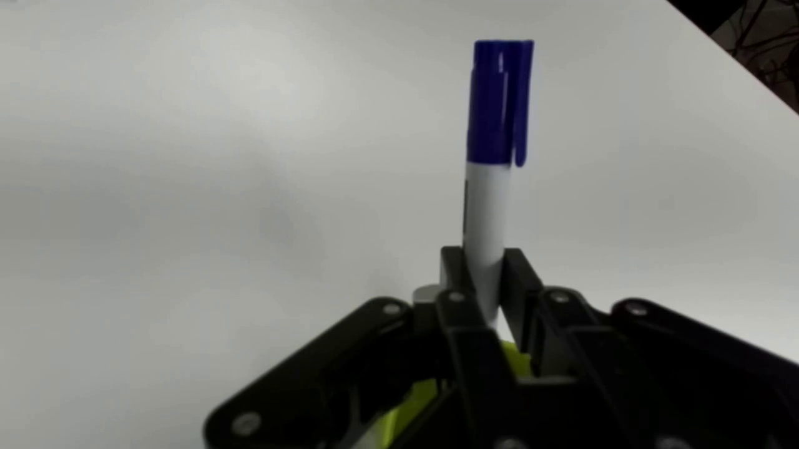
Question: Give me the depth of the blue cap. Round it. Reply in plain English.
Answer: The z-distance from the camera to the blue cap is 5 inches.

Question: Check whether the width of the blue cap is under 1.2 inches.
Answer: yes

